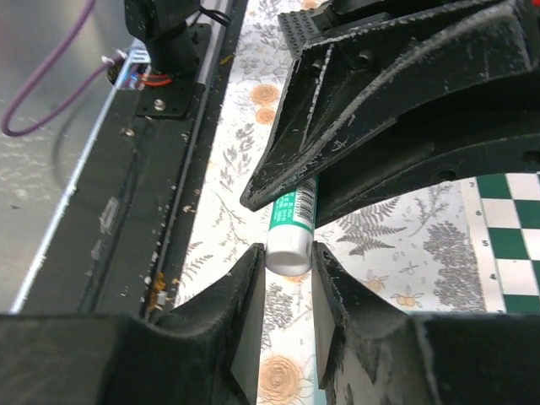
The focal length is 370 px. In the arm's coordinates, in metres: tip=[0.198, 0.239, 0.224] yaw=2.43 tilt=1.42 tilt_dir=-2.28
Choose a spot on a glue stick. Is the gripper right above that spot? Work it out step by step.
Glue stick: at (290, 235)
Going straight down, the gripper lands at: (297, 350)
Offset right in the picture ≈ 0.002 m
Offset up in the picture ≈ 0.003 m
Picture right, in the arm's axes = (cos(yaw), sin(yaw)) = (cos(2.43), sin(2.43)) = (-0.757, 0.653)
Picture up, in the arm's axes = (-sin(yaw), cos(yaw)) = (-0.653, -0.757)
Move = offset right · picture right + offset up · picture up = 0.002 · (-0.757, 0.653) + 0.003 · (-0.653, -0.757) = (-0.003, -0.001) m
Goal = tip + move = (0.198, 0.239) + (-0.003, -0.001) = (0.195, 0.238) m
Distance to move = √((-0.003)² + (-0.001)²) = 0.003 m
Lined up (within 0.02 m)? 0.003 < 0.02, so yes
